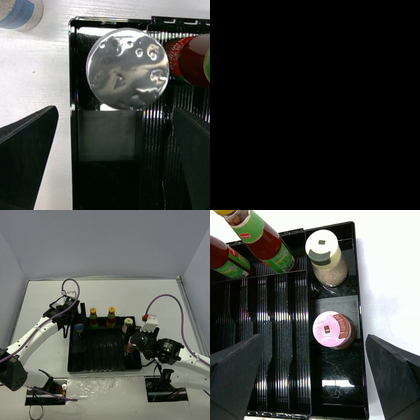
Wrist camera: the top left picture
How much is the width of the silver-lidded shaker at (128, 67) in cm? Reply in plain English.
Around 5.7 centimetres across.
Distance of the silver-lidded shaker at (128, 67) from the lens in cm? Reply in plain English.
Roughly 13.9 centimetres.
